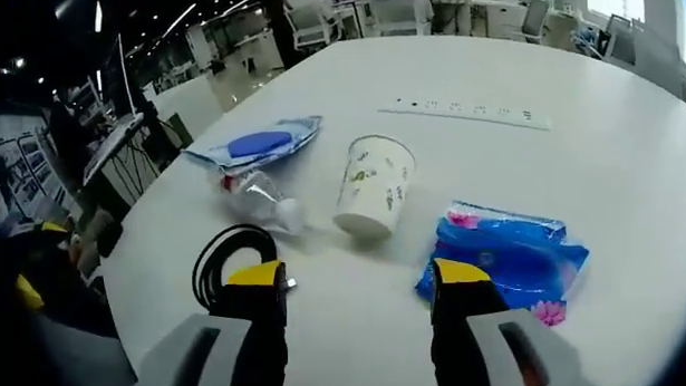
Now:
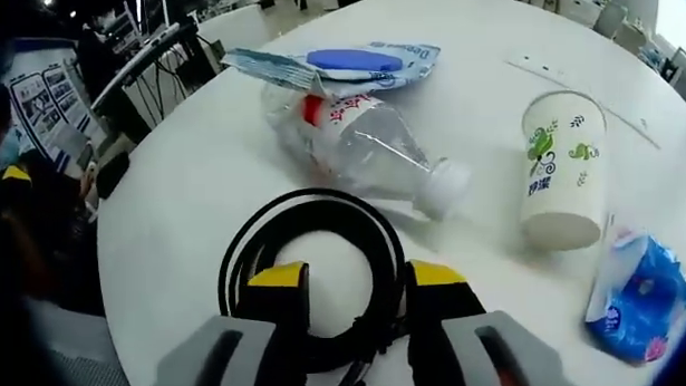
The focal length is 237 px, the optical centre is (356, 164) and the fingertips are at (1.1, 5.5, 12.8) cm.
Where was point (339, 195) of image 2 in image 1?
[249, 226]
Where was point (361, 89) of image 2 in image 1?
[249, 167]
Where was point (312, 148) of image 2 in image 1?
[234, 202]
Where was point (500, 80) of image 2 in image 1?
[368, 128]
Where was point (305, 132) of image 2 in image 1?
[231, 194]
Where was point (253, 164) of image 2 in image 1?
[205, 218]
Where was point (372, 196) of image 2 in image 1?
[265, 224]
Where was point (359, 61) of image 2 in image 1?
[259, 144]
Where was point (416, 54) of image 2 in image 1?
[305, 125]
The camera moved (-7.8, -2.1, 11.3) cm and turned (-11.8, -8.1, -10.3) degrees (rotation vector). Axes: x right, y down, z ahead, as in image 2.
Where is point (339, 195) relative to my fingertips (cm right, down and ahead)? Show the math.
Same point in image 1: (249, 226)
Lens distortion: too large to triangulate
Depth by eye ≈ 14.3 cm
Right of the camera = (x − centre x) × depth / focal length = (339 − 356) × 14.3 / 237 = -1.0 cm
Down from the camera = (y − centre y) × depth / focal length = (195 − 164) × 14.3 / 237 = 1.9 cm
From the fingertips = (right, down, depth) − fingertips = (-1.0, 1.9, 14.3) − (1.1, 5.5, 12.8) = (-2.1, -3.6, 1.5) cm
Is that point where the fingertips would close? no
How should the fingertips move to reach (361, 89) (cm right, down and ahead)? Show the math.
Same point in image 1: (249, 167)
Lens distortion: too large to triangulate
Depth by eye ≈ 13.7 cm
Right of the camera ≈ 0.3 cm
Down from the camera ≈ -4.5 cm
From the fingertips = (right, down, depth) − fingertips = (0.3, -4.5, 13.7) − (1.1, 5.5, 12.8) = (-0.8, -10.0, 0.9) cm
Is that point where the fingertips would close? no
